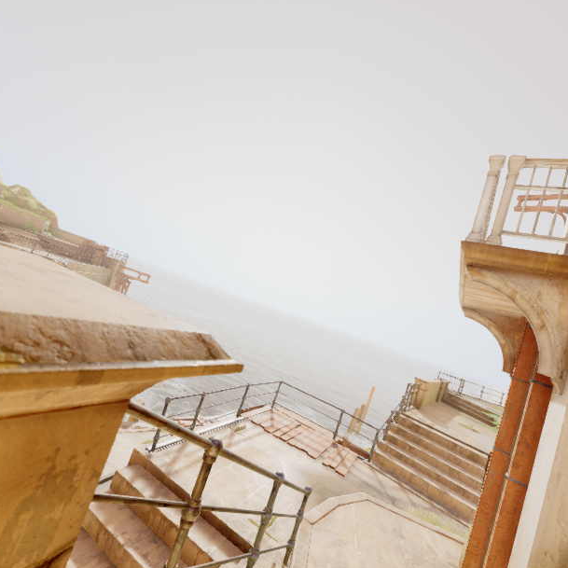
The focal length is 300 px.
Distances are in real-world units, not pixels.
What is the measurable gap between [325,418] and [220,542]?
33416 mm

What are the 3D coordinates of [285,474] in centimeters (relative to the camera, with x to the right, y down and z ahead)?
(4, 409, 647)

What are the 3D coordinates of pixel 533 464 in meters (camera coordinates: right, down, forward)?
(2.66, 1.93, 3.19)

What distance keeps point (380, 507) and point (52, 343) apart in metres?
7.61

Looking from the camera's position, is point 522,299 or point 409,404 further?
point 409,404

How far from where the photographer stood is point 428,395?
47.3ft

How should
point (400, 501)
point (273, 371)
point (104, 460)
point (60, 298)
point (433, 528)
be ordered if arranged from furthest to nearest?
point (273, 371) → point (400, 501) → point (433, 528) → point (104, 460) → point (60, 298)

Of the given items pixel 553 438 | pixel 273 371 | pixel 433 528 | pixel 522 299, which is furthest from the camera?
pixel 273 371

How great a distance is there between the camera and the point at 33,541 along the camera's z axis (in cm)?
52

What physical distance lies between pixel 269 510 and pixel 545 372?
9.72ft

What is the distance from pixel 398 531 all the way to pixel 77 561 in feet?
16.9

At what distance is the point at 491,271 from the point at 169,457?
6072 mm

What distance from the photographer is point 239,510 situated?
2241mm

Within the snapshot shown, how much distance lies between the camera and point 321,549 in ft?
14.6

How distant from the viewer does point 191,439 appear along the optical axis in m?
1.48

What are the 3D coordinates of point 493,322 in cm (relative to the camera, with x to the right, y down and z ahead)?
(383, 70, 542)

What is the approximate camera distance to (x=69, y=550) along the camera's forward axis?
1.92 feet

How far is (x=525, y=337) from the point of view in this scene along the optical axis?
4.63 metres

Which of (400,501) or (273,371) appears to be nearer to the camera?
(400,501)

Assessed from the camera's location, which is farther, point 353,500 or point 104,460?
point 353,500

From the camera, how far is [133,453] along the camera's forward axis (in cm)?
554

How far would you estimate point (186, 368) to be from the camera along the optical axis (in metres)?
0.52

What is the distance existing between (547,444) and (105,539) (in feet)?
18.4
